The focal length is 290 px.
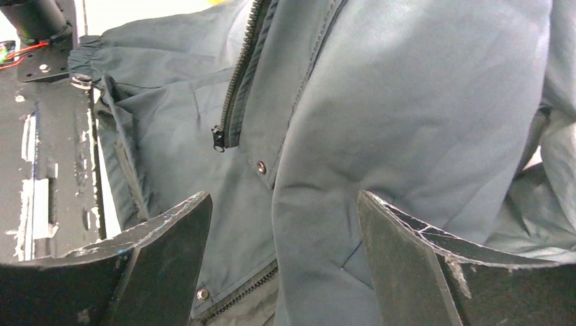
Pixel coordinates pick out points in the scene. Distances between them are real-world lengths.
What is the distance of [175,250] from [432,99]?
0.118 m

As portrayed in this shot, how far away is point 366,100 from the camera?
127 millimetres

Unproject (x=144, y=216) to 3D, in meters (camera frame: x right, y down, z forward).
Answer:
(-0.139, 0.051, 0.286)

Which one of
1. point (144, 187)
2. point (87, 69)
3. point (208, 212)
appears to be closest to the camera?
point (208, 212)

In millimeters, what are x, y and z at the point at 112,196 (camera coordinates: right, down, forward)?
(-184, 34, 308)

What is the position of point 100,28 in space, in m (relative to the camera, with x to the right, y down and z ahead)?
(-0.296, -0.216, 0.461)

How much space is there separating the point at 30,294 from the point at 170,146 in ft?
0.910

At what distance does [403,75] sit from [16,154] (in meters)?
0.415

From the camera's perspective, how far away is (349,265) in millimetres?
163

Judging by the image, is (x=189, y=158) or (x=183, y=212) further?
(x=189, y=158)

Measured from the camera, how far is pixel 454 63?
12.1 cm

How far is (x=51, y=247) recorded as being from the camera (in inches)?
11.20

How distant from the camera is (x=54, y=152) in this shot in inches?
13.32

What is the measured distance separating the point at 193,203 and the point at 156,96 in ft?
0.855

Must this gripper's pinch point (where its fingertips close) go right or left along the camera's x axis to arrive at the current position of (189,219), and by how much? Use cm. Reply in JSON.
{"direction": "left", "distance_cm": 3.6}

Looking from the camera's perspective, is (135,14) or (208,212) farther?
(135,14)

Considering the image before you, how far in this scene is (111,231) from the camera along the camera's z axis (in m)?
0.296

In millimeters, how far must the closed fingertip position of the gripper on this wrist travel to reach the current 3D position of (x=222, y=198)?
154

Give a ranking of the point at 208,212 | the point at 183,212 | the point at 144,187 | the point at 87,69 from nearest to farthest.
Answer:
the point at 183,212, the point at 208,212, the point at 144,187, the point at 87,69

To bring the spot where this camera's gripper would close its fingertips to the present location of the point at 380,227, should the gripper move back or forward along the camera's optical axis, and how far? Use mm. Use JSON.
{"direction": "back", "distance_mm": 37}

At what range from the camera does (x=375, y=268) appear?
0.391ft

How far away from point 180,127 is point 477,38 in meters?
0.279

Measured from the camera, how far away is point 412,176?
140 millimetres

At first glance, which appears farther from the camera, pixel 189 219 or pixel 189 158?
pixel 189 158

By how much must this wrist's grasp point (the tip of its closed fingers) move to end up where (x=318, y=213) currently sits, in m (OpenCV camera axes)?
(0.018, 0.010, 0.007)

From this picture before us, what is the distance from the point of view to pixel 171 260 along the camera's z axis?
3.82 inches

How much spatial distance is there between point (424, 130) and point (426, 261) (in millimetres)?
72
